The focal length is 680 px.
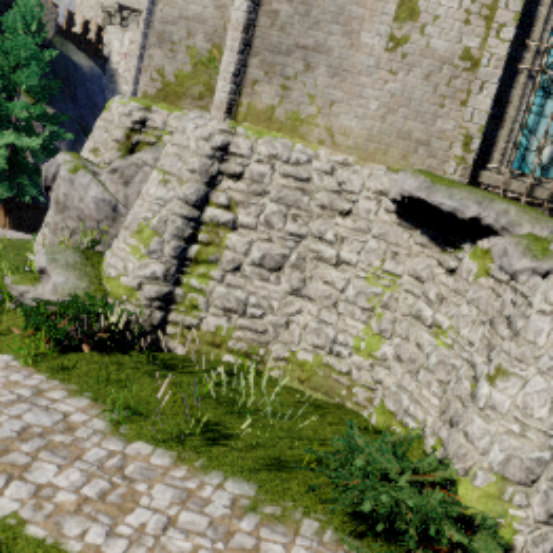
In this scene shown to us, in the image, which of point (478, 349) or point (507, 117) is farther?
point (507, 117)

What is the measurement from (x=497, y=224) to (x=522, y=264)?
1090 mm

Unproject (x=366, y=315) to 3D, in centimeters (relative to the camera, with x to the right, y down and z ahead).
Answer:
(168, 75, 1229)

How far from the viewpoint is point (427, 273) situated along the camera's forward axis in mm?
11766

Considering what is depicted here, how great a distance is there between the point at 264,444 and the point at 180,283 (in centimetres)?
484

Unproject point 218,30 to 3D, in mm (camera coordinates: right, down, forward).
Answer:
(-1290, -5734, 16910)

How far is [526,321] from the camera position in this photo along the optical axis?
8233 millimetres

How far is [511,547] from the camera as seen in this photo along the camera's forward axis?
7433 mm

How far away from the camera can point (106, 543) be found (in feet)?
22.2

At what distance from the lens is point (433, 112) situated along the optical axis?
42.8ft

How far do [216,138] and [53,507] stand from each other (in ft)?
26.7

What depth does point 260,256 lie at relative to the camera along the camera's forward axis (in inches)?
523

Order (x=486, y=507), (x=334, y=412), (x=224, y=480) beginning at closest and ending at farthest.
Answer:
(x=486, y=507) < (x=224, y=480) < (x=334, y=412)

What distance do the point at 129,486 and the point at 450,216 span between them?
637 centimetres

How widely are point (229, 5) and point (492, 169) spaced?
308 inches

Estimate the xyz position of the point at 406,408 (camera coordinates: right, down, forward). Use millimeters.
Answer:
(2183, 2214, 10913)

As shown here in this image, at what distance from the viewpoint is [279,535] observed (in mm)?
7496

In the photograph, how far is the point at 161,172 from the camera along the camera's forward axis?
13599 mm

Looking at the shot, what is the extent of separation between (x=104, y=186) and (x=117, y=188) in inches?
12.2

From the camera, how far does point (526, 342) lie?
8076 millimetres

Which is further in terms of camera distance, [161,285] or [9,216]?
[9,216]

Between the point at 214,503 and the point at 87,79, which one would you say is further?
the point at 87,79

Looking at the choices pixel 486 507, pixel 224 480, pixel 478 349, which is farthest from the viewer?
pixel 478 349
